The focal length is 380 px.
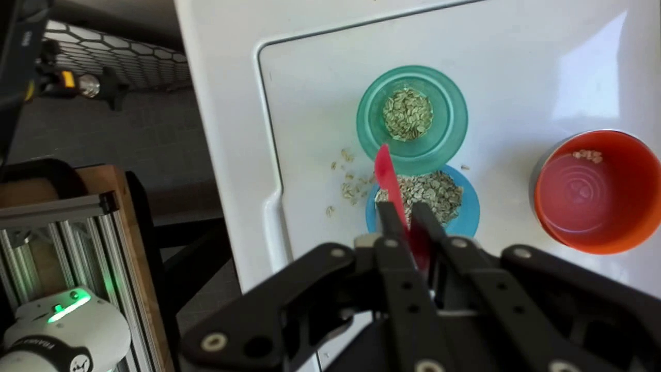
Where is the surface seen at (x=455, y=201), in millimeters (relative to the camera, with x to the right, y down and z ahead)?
(139, 16, 431)

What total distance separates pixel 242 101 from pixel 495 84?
293mm

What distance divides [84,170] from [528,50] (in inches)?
29.00

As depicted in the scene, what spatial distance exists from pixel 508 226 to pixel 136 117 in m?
1.40

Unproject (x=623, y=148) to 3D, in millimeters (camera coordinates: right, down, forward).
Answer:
(289, -39, 378)

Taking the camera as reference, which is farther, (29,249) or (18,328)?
(29,249)

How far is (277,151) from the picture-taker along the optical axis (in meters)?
0.47

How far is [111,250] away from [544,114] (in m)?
0.72

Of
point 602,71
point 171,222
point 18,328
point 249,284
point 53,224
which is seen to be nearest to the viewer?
point 602,71

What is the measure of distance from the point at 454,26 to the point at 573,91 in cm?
15.1

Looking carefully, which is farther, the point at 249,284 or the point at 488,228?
the point at 249,284

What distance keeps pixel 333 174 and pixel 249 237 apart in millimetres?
138

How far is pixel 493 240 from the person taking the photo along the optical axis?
1.494 ft

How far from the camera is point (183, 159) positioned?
1.44m

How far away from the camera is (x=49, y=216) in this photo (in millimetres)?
660

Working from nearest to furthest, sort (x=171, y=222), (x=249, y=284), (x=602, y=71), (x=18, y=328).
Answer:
(x=602, y=71) → (x=249, y=284) → (x=18, y=328) → (x=171, y=222)

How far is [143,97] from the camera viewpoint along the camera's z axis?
140.8 centimetres

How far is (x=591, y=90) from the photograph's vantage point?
0.42 m

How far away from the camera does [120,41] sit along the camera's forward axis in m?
0.62

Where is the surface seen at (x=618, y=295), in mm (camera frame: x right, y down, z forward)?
(76, 29, 101)

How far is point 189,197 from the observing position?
146.5 cm

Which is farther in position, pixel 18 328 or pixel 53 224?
pixel 53 224

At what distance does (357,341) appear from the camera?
88 millimetres
